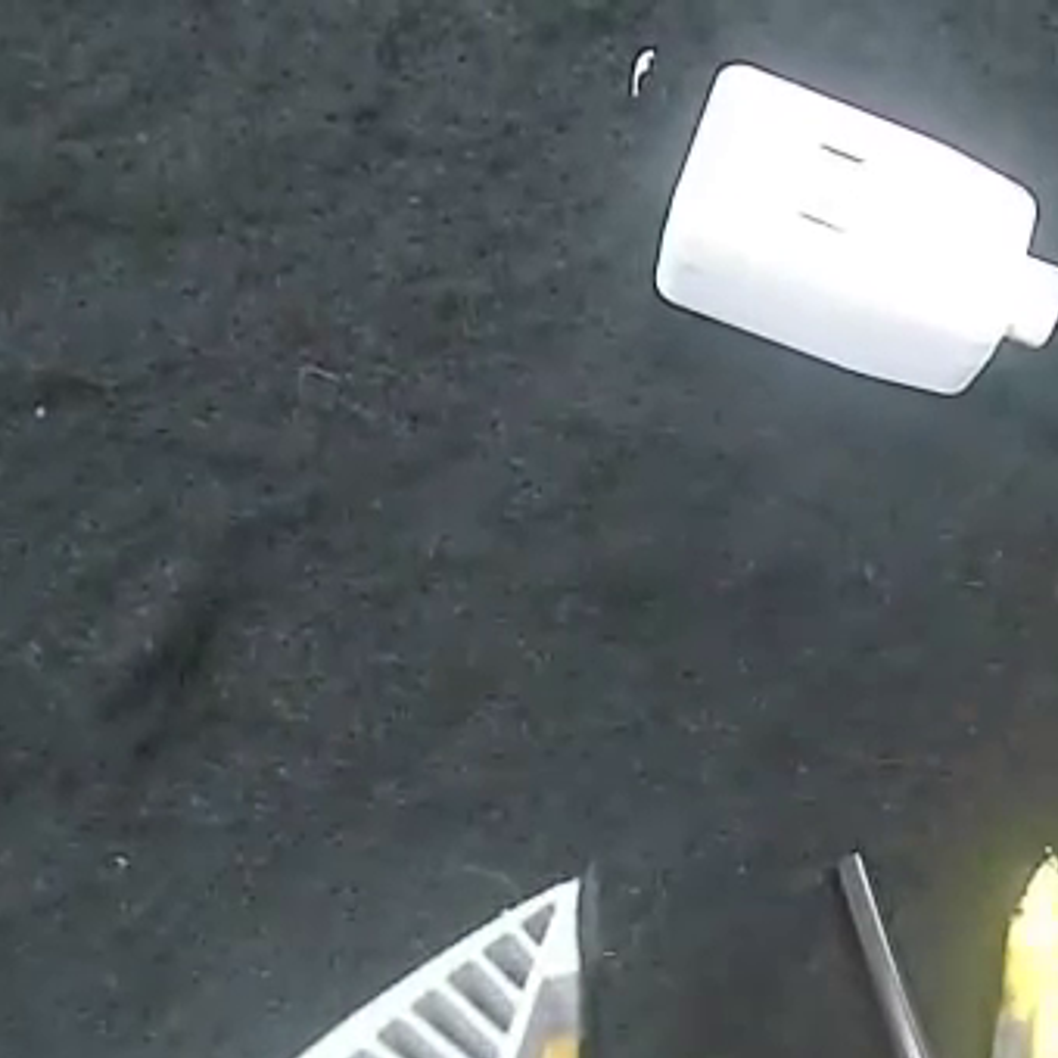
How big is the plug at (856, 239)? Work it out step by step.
True size: about 5.6 cm
Opposite edges: (682, 174), (1055, 314)
Size in the image = sqrt((1055 - 682)^2 + (314 - 174)^2) = 398 px
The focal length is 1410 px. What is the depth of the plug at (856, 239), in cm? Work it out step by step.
Depth = focal length * true size / size in the image = 1410 * 5.6 / 398 = 19.8 cm
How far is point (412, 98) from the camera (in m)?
0.211
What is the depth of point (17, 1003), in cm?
16.3
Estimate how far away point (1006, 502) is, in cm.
21.3
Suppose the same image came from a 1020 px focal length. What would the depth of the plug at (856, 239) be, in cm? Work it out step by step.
Depth = focal length * true size / size in the image = 1020 * 5.6 / 398 = 14.4 cm
